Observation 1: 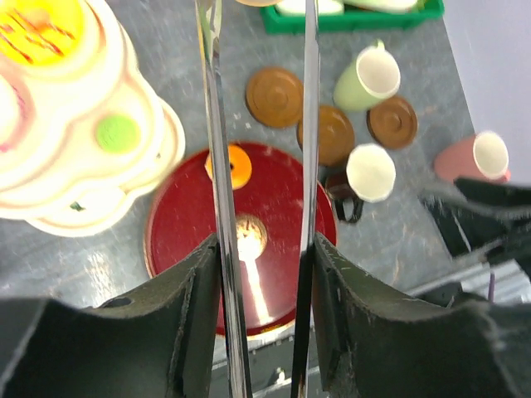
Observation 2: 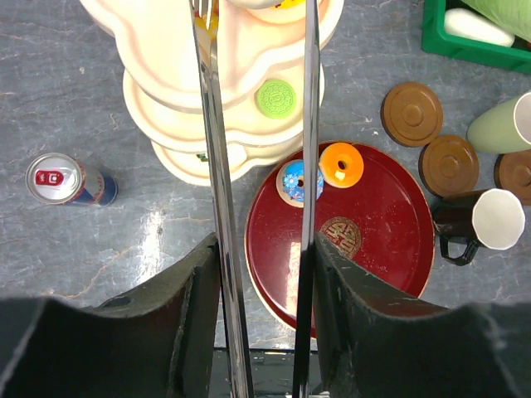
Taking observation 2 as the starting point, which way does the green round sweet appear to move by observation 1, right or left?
Left.
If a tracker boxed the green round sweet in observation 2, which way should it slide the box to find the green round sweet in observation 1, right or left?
Left.
